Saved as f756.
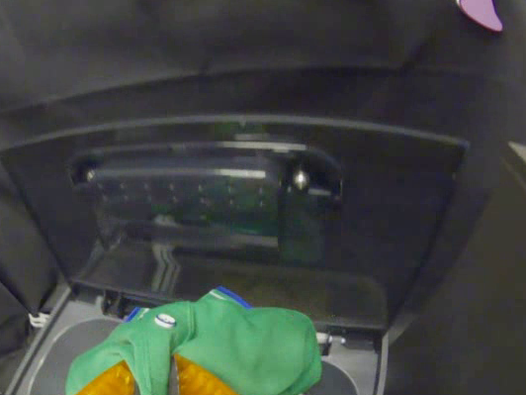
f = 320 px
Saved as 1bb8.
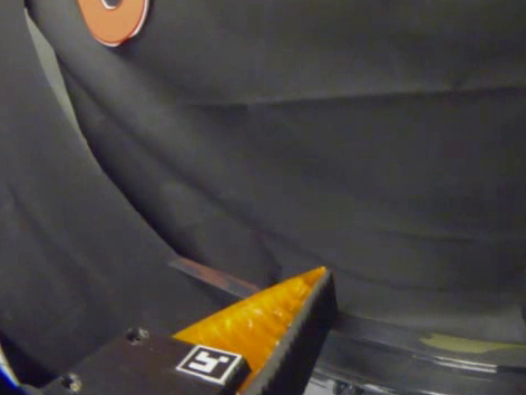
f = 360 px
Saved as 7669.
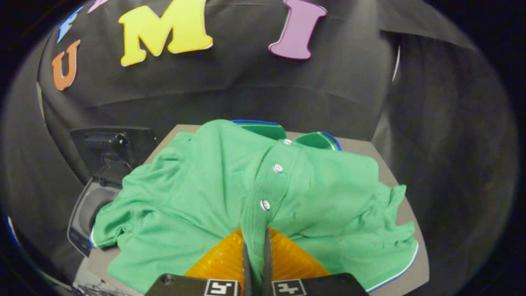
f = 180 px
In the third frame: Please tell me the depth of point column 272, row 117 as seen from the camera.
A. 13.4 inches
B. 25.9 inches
B
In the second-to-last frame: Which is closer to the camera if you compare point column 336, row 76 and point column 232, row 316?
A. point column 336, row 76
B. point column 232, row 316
B
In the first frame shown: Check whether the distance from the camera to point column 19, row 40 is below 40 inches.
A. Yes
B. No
A
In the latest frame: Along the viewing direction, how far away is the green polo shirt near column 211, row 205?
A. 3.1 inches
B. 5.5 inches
B
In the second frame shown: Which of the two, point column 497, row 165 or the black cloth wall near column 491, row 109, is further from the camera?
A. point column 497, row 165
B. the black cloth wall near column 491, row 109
A
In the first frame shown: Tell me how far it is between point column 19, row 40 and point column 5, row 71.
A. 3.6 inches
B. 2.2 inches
A
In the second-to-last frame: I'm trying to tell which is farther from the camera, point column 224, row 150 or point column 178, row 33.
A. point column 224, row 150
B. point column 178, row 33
A
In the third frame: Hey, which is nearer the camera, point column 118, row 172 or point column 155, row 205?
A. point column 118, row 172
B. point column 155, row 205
B
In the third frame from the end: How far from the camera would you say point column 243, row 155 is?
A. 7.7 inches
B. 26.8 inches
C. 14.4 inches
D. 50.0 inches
A
